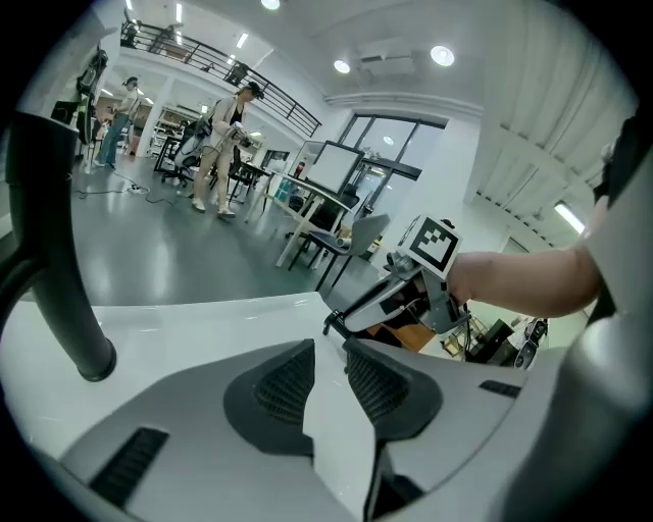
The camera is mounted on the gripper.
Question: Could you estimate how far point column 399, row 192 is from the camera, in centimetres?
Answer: Approximately 373.7 centimetres.

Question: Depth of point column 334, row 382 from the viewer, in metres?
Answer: It's roughly 0.183 metres from the lens.

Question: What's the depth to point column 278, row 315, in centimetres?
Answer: I'd say 23.9 centimetres.

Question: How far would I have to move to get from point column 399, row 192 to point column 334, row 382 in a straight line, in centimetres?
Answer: Somewhere around 453.4 centimetres.

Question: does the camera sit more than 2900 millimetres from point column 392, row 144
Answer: Yes.

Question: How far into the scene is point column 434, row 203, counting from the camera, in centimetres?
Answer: 295.6 centimetres from the camera.

